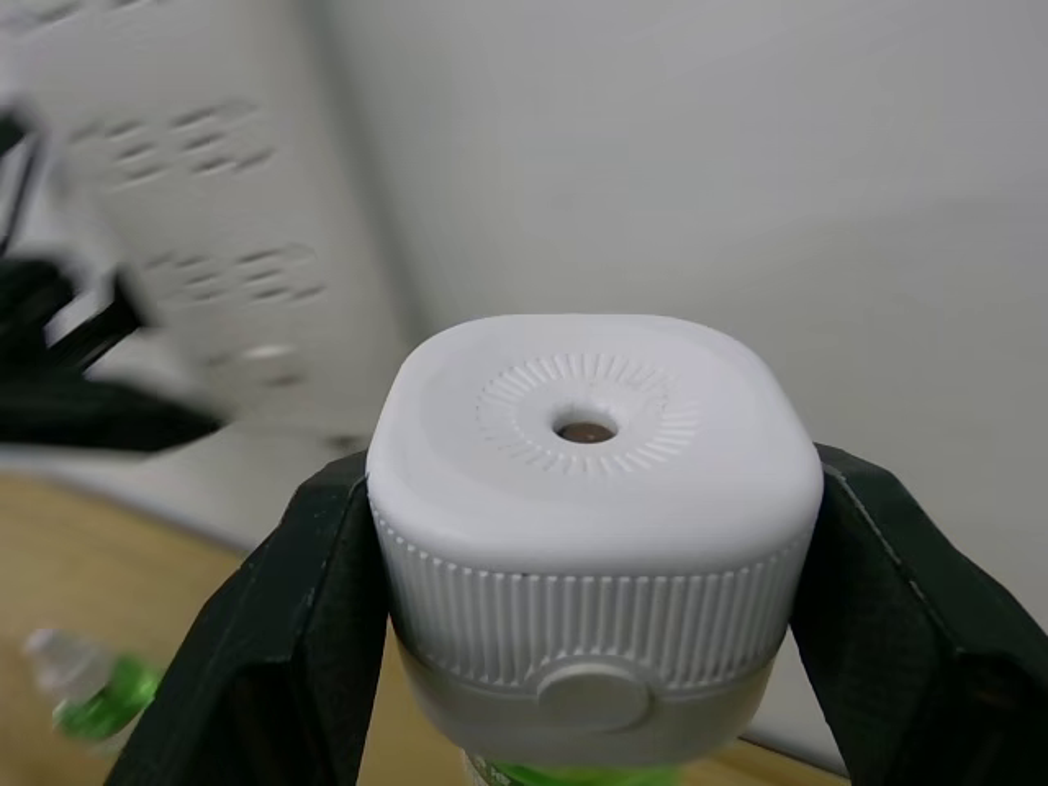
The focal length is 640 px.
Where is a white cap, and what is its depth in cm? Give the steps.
Pixel: (595, 588)
Opposite edges: (382, 541), (808, 541)
Size in the image = 808 − 382 = 426 px
Actual size ≈ 4.7 cm
Depth = focal length × actual size / size in the image = 640 × 4.7 / 426 = 7.1 cm
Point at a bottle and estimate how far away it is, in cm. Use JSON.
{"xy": [103, 688], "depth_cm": 38.0}
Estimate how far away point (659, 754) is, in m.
0.076
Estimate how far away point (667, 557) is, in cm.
6.4
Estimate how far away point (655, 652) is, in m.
0.068
